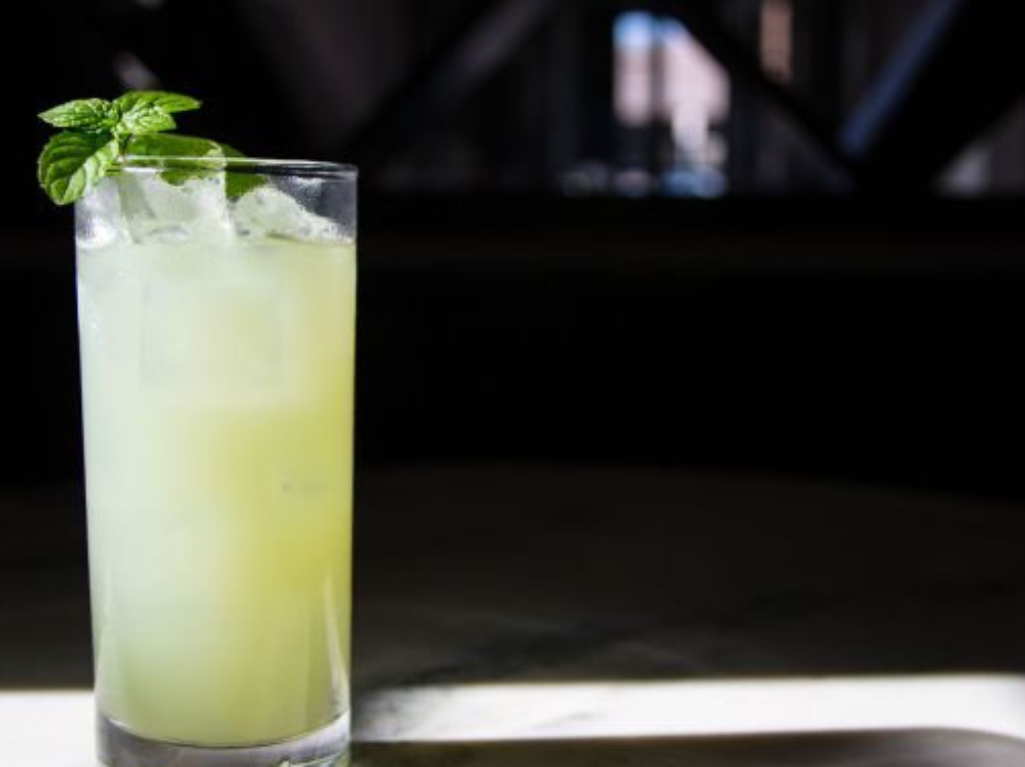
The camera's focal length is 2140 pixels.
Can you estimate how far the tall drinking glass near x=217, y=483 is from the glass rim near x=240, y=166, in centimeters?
They're about 7.5 centimeters apart.

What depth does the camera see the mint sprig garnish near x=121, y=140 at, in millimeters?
It's about 471 millimeters away.

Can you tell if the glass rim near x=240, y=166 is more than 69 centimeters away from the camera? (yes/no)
no

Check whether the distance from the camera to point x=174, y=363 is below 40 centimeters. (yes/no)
no

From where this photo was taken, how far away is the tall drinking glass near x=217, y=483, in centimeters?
Estimated at 49.1 centimeters.

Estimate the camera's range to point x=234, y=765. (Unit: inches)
18.8 inches from the camera.

